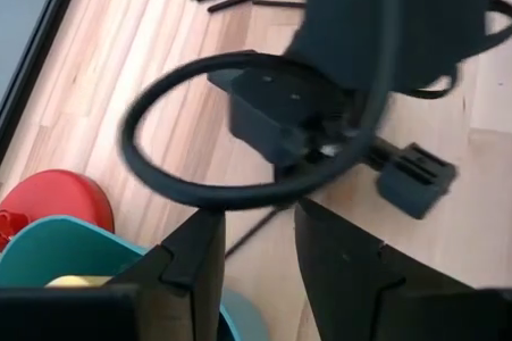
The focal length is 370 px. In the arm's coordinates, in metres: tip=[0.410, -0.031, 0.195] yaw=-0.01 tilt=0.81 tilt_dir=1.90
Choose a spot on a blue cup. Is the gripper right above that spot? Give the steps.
Blue cup: pixel (61, 247)
Going straight down, the gripper lands at: (327, 275)
Gap right in the image ~ -0.175 m
Gap up in the image ~ 0.015 m
Image right, in the arm's axes = (cos(yaw), sin(yaw)) = (cos(-0.01), sin(-0.01)) = (1.000, -0.010)
Image up, in the arm's axes = (-sin(yaw), cos(yaw)) = (0.010, 1.000)
Move = gap right * image right + gap up * image up = -0.175 * (1.000, -0.010) + 0.015 * (0.010, 1.000) = (-0.175, 0.017) m
Goal = tip + move = (0.410, -0.031) + (-0.175, 0.017) = (0.235, -0.014) m
Distance to move = sqrt((-0.175)**2 + 0.017**2) = 0.176 m
Lined up (within 0.02 m)? 0.176 >= 0.02, so no
